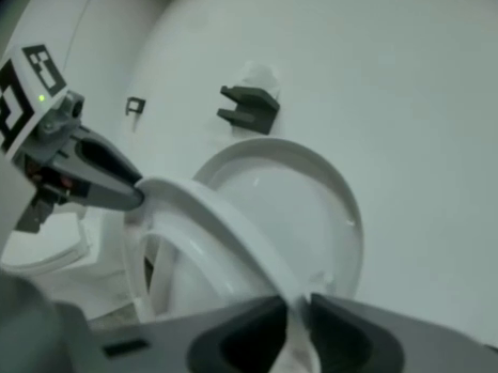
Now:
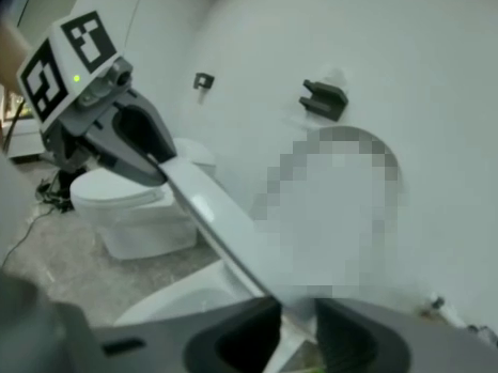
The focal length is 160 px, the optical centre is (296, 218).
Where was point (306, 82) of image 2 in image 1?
[223, 89]
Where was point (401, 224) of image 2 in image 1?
[369, 261]
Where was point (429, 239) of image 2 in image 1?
[408, 274]
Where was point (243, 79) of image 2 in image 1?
[169, 99]
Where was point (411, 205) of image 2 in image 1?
[380, 235]
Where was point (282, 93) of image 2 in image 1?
[206, 109]
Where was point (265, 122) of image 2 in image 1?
[190, 146]
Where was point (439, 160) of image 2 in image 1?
[411, 168]
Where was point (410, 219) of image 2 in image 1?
[381, 253]
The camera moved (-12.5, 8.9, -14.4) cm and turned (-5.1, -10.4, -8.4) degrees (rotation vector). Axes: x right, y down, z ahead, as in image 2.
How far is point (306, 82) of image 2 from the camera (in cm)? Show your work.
Match in image 1: (223, 89)
Lens distortion: too large to triangulate
Estimated depth ≈ 51.0 cm
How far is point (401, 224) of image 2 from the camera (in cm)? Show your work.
Match in image 1: (369, 261)
Lens distortion: too large to triangulate
Estimated depth ≈ 50.8 cm
